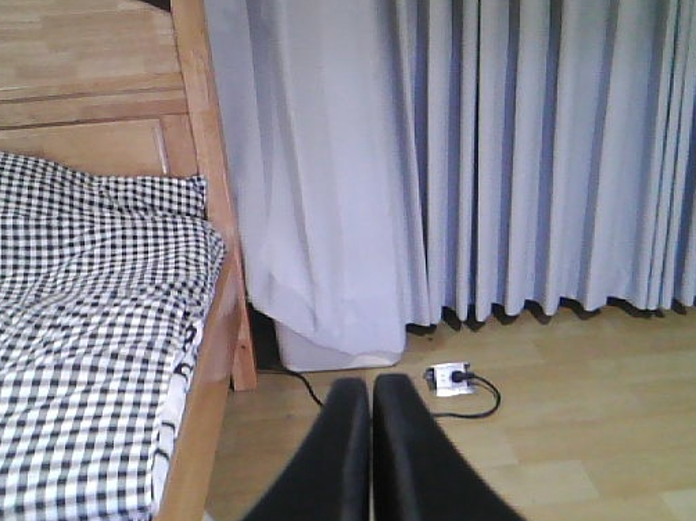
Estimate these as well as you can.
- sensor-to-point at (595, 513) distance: 1.33 metres
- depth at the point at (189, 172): 1.56 metres
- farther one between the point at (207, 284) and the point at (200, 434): The point at (207, 284)
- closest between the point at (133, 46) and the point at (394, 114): The point at (133, 46)
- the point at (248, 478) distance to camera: 1.48 metres
